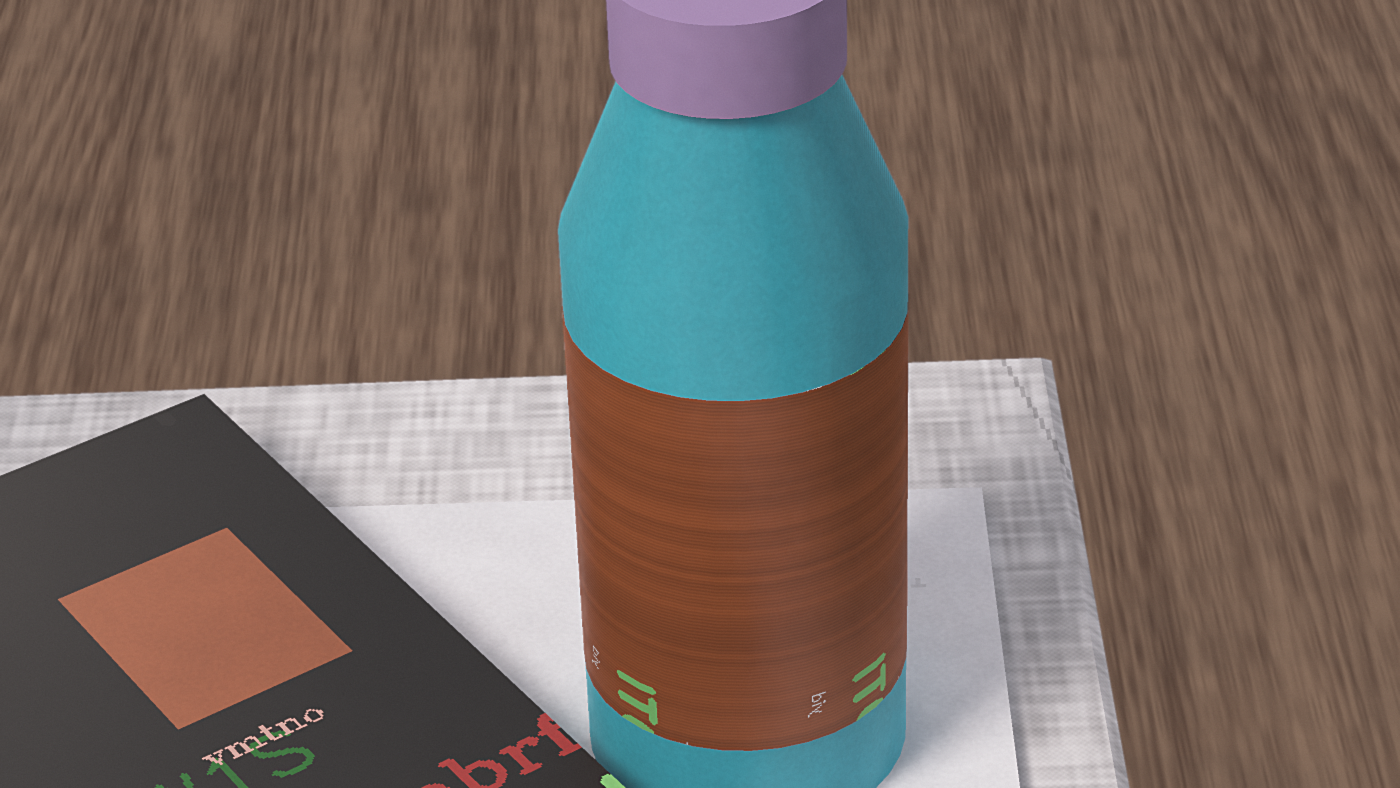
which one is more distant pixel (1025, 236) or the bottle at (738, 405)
Pixel (1025, 236).
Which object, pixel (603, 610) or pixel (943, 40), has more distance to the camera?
Pixel (943, 40).
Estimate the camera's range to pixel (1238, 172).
2.08 meters.
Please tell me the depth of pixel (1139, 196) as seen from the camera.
2.06 meters.
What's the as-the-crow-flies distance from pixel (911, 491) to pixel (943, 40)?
1.68 meters.
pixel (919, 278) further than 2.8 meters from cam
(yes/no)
No.
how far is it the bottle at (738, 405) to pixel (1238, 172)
1.66 meters.
